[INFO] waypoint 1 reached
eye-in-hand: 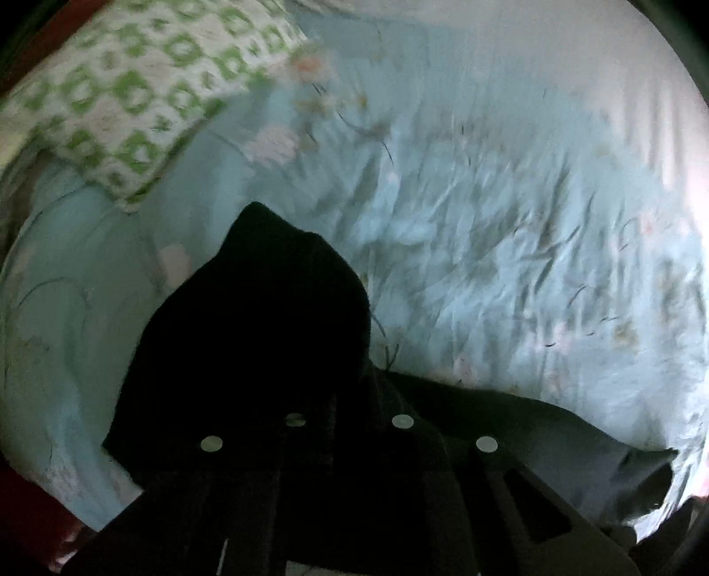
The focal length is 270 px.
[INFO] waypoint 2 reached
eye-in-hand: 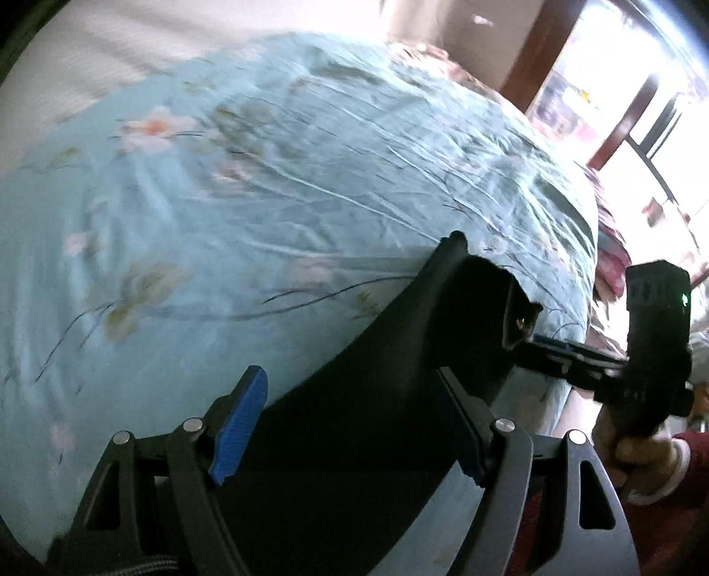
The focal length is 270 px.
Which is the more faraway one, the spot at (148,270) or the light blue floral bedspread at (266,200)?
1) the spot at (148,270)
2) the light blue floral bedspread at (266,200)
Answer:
2)
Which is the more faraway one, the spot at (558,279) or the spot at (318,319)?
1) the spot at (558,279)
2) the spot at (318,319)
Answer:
1)
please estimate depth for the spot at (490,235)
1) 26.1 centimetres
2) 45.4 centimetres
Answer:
1)
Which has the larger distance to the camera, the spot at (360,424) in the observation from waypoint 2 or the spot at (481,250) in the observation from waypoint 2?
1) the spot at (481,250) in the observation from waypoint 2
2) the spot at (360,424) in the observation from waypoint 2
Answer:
1)
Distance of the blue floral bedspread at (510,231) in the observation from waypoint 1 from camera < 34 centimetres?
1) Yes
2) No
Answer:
1)
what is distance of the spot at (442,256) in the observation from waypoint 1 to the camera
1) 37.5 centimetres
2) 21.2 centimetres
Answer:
2)
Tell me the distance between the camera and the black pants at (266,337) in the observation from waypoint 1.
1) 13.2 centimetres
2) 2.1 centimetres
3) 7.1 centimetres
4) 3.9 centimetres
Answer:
1)
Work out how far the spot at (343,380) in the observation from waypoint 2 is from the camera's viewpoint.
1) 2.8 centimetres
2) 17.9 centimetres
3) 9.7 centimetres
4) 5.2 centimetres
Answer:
2)
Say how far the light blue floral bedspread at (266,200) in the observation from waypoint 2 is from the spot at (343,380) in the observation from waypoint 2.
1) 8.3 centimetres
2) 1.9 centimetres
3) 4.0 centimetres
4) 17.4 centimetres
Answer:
4)
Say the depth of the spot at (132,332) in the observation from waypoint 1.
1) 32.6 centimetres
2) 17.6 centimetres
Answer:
2)
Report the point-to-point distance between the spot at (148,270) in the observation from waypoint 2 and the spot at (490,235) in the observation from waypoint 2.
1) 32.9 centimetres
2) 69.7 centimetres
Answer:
1)
